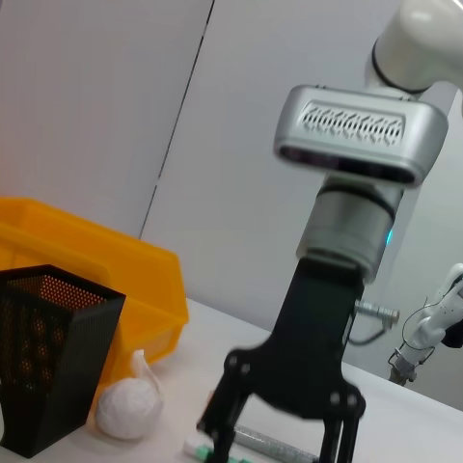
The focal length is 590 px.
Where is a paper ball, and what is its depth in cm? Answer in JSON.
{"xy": [127, 406], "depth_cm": 46.5}
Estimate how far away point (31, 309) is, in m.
0.394
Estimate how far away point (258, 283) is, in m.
0.923
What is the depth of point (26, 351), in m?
0.397
